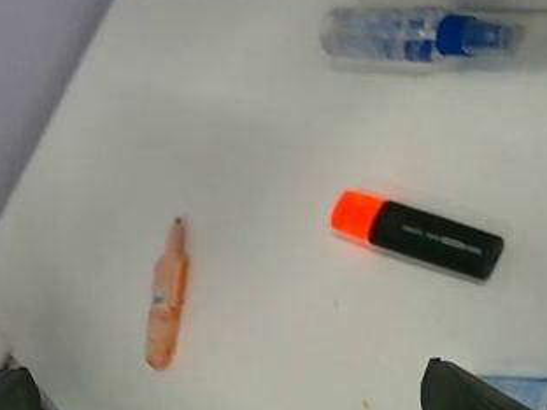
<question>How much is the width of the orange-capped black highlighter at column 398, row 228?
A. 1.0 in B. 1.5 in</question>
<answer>A</answer>
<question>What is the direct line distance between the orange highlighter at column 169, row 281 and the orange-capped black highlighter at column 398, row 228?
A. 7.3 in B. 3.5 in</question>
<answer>A</answer>
